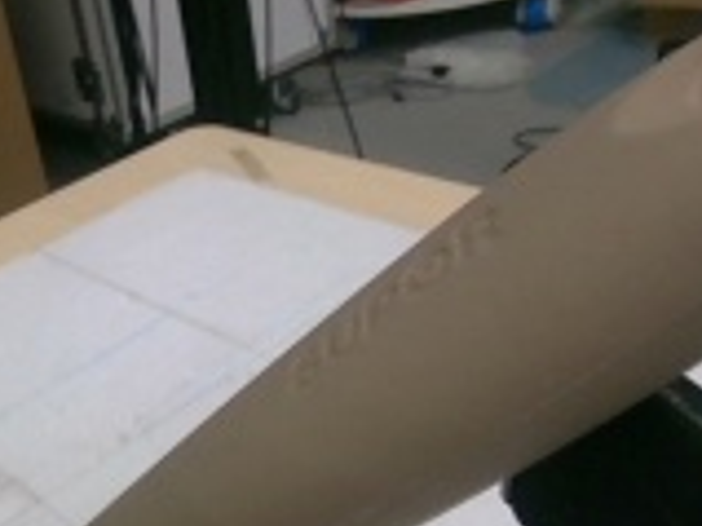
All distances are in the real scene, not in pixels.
Give me the direct distance from the point at (245, 152) to the point at (222, 293). 23.5 cm.
Give me the direct distance from the point at (77, 130) to the point at (593, 90). 125.7 cm.
Give me the direct distance from the point at (108, 249) to the point at (289, 263). 11.3 cm.
